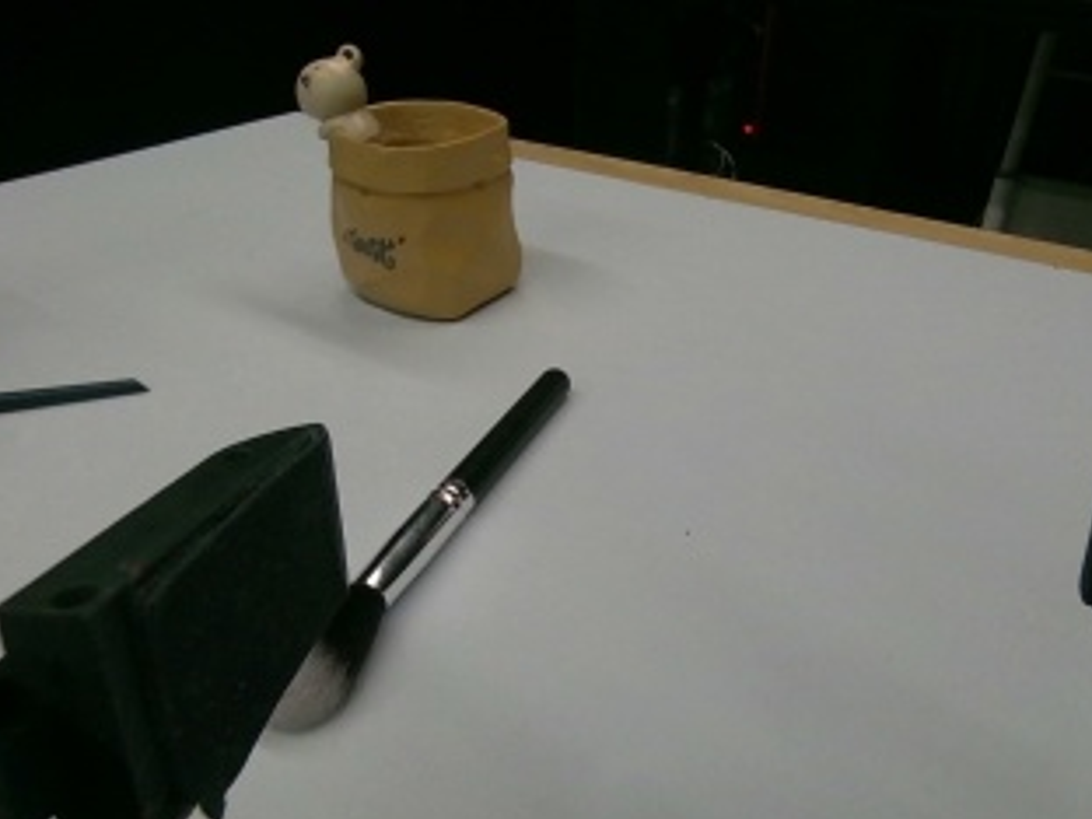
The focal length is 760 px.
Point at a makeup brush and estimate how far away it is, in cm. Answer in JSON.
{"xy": [320, 687], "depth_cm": 16.9}
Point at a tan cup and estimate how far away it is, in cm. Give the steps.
Location: (425, 183)
Opposite edges: (333, 215), (508, 207)
Size in the image = √((508 − 333)² + (215 − 207)²) = 175 px
Physical size ≈ 7.5 cm
Distance = focal length × physical size ÷ size in the image = 760 × 7.5 ÷ 175 = 32.6 cm
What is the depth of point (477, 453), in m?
0.240
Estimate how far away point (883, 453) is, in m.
0.260
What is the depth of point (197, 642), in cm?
6.1
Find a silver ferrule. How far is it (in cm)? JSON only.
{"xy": [435, 519], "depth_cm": 21.6}
